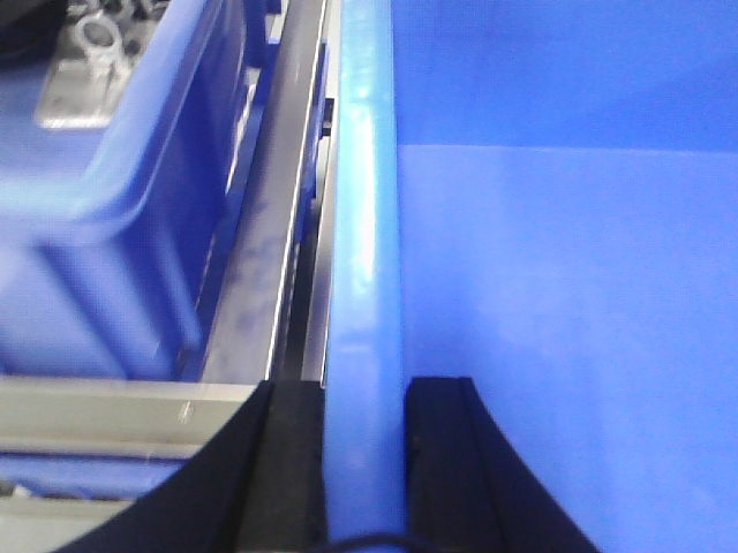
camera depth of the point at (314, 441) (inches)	4
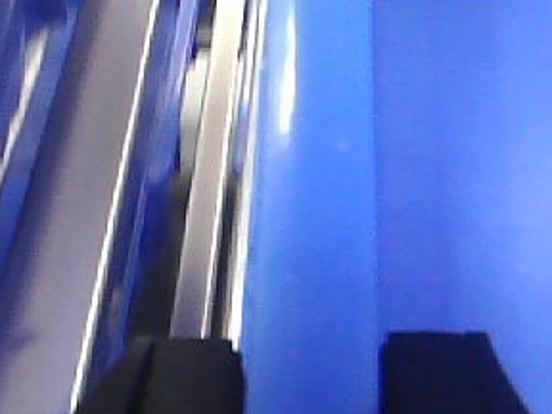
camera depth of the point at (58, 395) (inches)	13
